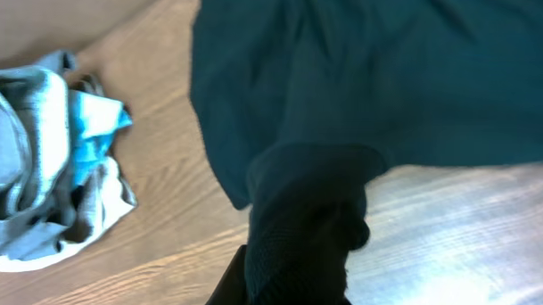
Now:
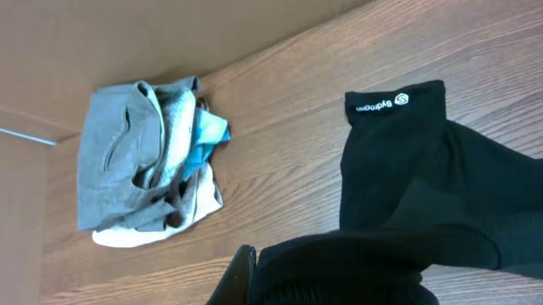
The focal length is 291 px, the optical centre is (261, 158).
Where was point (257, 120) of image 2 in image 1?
[159, 96]
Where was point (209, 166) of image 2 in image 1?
[111, 160]
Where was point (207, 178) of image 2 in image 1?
[110, 175]
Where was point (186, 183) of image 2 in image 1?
[84, 186]
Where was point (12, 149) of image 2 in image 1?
out of view
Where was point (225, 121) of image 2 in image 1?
[118, 103]
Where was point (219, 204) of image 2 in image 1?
[130, 204]
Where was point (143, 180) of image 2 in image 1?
[7, 203]
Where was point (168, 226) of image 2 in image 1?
[67, 245]
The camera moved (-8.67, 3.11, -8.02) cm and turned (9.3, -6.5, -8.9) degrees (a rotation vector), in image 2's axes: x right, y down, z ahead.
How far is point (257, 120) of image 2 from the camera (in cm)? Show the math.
Same point in image 1: (159, 96)
Lens distortion: small
Without the rotation = (159, 96) rotated by (-9.3, 6.5, 8.9) degrees = (203, 133)
Disparity in x = 203 - 257 = -54 px
Pixels from centre = 203 - 261 = -58 px
Depth = (focal length × move right - pixels from centre × move ahead) / disparity = (291 × (-8.67) - (-58) × (-8.02)) / (-54) = (-2522.97 - 465.16) / (-54) = -2988.13 / (-54) = 55.3 cm
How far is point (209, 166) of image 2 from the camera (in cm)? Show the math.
Same point in image 1: (111, 160)
Lens distortion: small
Without the rotation = (111, 160) rotated by (-9.3, 6.5, 8.9) degrees = (147, 186)
Disparity in x = 147 - 209 = -62 px
Pixels from centre = 147 - 261 = -114 px
Depth = (focal length × move right - pixels from centre × move ahead) / disparity = (291 × (-8.67) - (-114) × (-8.02)) / (-62) = (-2522.97 - 914.28) / (-62) = -3437.25 / (-62) = 55.4 cm
